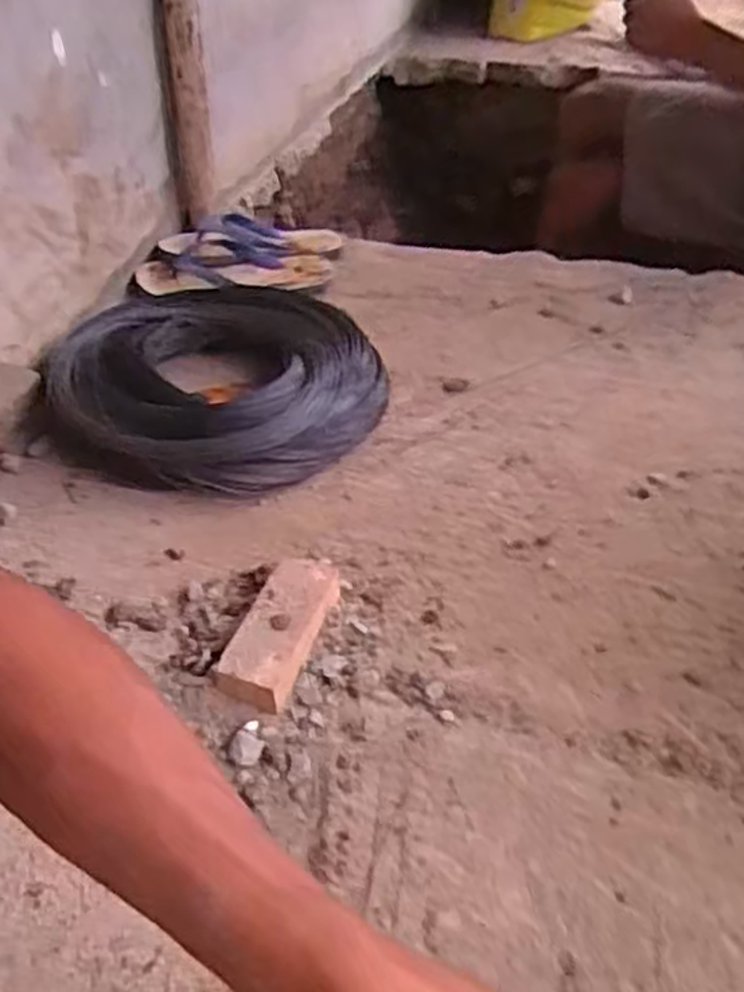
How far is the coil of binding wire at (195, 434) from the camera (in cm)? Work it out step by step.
Edge pixels: (45, 409), (387, 374)
Actual span ≈ 39.2 cm
Apparent span = √((387 - 45)² + (409 - 374)²) = 344 px
Focal length ≈ 890 px
Depth = focal length × actual span / apparent span = 890 × 39.2 / 344 = 101.4 cm
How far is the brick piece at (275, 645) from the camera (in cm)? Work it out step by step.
Edge pixels: (314, 560), (243, 703)
Actual span ≈ 13.6 cm
Apparent span = √((314 - 243)² + (703 - 560)²) = 160 px
Depth = focal length × actual span / apparent span = 890 × 13.6 / 160 = 75.7 cm
